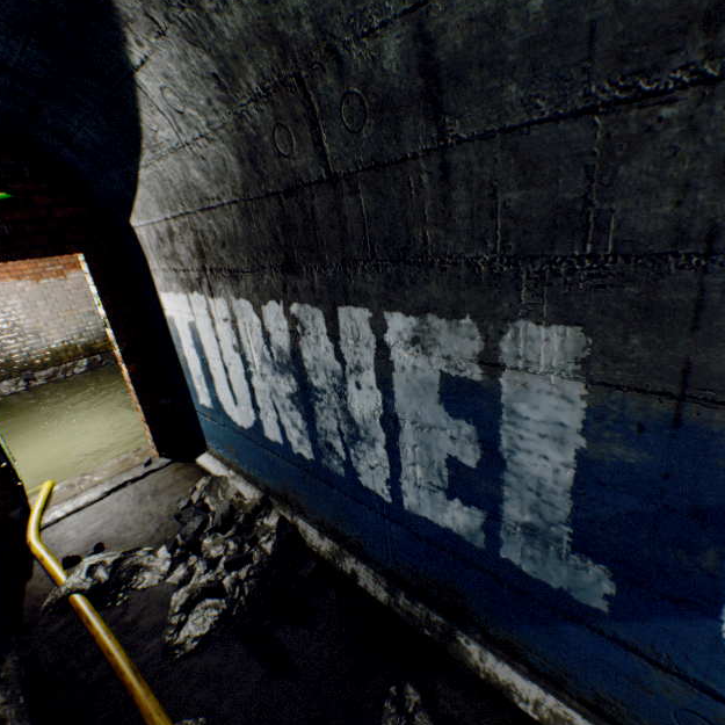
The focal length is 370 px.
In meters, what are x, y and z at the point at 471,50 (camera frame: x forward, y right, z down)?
(0.93, 0.27, -0.78)

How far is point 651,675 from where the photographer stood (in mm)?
1241

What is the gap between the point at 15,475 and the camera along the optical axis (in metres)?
3.33

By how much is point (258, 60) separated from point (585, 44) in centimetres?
106

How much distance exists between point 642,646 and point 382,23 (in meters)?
2.07

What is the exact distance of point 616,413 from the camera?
3.41 feet

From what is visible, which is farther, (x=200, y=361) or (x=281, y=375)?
(x=200, y=361)

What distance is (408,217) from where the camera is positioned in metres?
1.27

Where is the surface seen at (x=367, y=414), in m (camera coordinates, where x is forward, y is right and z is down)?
(1.80, 0.02, 0.26)

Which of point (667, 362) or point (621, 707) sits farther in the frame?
point (621, 707)

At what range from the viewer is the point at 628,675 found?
1302 millimetres

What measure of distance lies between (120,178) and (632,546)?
3453mm

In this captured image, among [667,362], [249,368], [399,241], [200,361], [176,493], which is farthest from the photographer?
[176,493]

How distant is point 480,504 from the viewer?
1497 millimetres

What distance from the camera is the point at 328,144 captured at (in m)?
1.35

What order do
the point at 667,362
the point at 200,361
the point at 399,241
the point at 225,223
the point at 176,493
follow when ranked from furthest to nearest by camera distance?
the point at 176,493 > the point at 200,361 > the point at 225,223 > the point at 399,241 > the point at 667,362

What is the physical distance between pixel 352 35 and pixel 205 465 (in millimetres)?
3573

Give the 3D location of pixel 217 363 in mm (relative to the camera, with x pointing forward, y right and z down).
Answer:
(2810, -1098, 13)

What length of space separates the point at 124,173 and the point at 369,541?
287 cm

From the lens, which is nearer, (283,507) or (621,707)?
(621,707)

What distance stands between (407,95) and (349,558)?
2.40m

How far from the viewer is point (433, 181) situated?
1.16 meters

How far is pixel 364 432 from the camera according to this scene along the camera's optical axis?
1.86 metres
